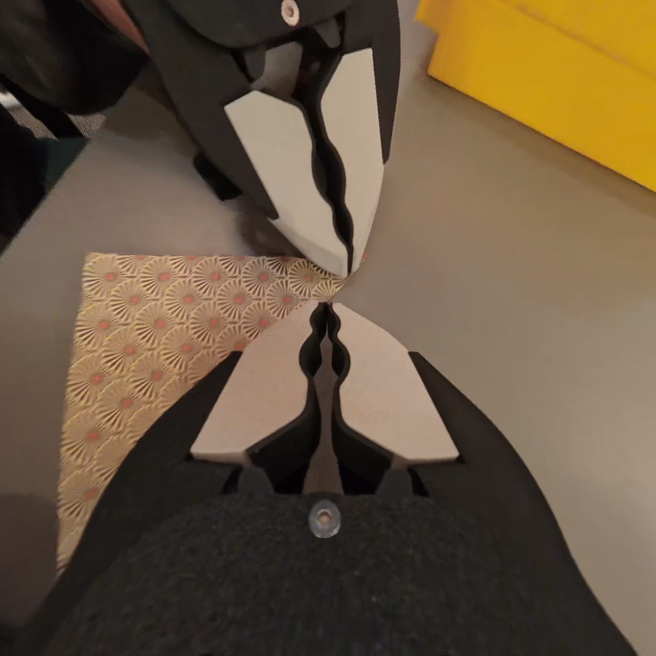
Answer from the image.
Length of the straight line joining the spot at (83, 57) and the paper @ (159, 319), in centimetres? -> Around 17.0 cm, point to point.
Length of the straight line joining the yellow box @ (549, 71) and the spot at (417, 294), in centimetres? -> Around 14.8 cm, point to point.
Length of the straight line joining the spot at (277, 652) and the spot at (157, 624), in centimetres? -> Around 1.7 cm, point to point.
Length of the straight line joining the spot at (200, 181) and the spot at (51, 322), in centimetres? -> Around 11.4 cm, point to point.
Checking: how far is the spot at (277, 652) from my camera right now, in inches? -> Maybe 1.4 in.
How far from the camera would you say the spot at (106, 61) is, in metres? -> Roughly 0.176 m from the viewpoint.
